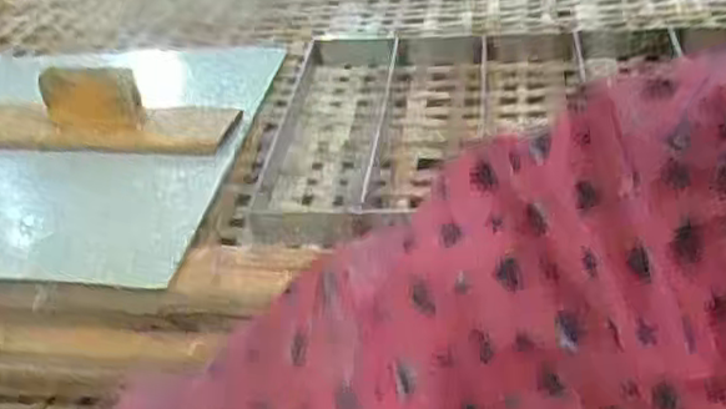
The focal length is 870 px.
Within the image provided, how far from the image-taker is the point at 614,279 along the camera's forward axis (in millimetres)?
245

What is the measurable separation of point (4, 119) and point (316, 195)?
0.220 metres

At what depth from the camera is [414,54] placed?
59.0 centimetres

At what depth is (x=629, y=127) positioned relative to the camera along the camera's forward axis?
0.835 ft

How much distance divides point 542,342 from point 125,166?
0.315 metres

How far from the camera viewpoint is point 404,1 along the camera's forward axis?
716 millimetres

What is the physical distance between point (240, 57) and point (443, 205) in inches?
14.79

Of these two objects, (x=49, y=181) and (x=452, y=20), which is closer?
(x=49, y=181)

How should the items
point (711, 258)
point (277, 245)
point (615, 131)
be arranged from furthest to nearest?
point (277, 245) → point (615, 131) → point (711, 258)

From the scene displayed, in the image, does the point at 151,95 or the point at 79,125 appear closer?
the point at 79,125

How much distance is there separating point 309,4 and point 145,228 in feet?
1.072

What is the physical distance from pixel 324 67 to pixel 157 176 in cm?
15.9

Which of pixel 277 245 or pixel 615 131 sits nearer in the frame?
pixel 615 131

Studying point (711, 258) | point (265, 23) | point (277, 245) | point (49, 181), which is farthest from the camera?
point (265, 23)

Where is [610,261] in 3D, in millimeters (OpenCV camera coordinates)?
(69, 16, 247)

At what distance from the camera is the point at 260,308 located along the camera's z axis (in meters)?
0.412

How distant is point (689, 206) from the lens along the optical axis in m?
0.229

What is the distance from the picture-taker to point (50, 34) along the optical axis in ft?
2.432

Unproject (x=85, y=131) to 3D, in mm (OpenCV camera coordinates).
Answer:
(-173, -45, 531)

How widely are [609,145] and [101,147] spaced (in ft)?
1.147

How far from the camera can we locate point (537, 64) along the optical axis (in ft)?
1.893

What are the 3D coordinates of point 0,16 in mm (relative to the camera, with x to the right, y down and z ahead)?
(-336, -174, 786)

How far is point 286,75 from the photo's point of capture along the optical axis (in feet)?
1.988
